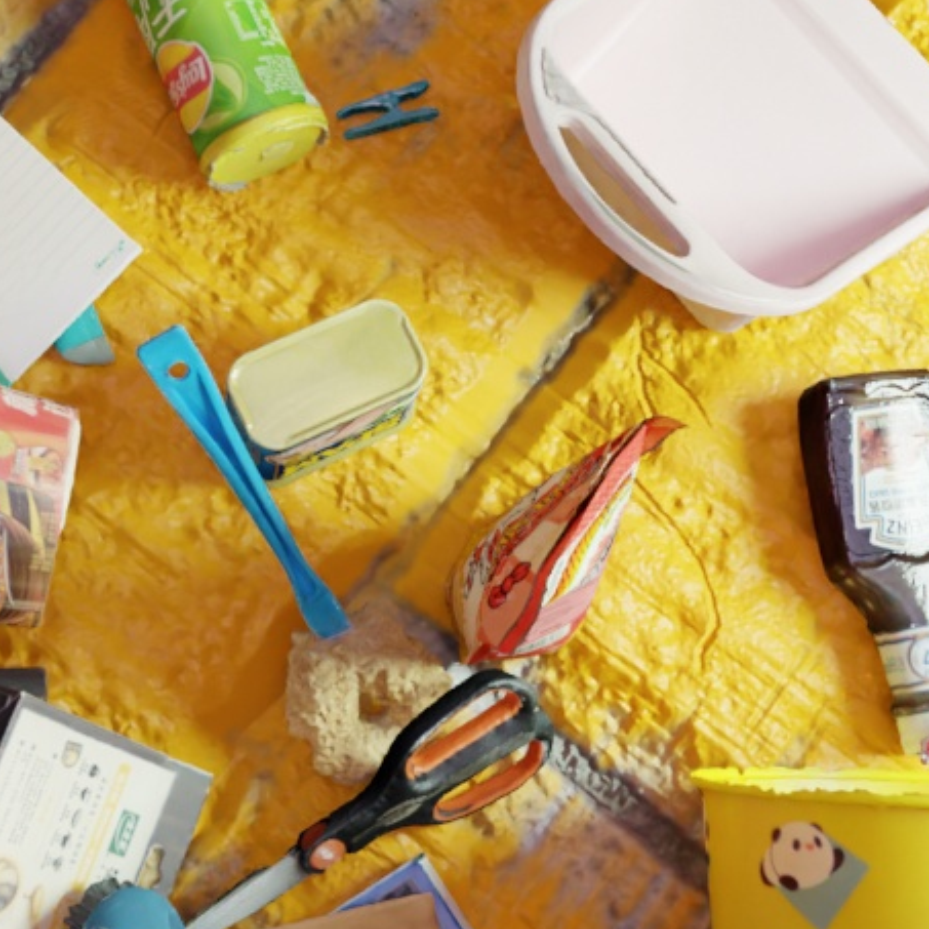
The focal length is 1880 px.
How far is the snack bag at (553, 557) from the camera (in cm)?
87.0
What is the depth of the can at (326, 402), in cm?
94.6
